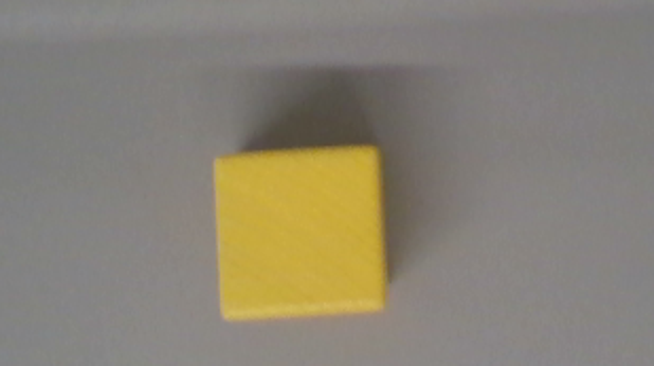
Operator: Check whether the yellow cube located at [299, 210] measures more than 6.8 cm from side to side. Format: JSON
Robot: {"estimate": false}
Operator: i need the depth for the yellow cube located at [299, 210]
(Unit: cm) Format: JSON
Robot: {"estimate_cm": 33.8}
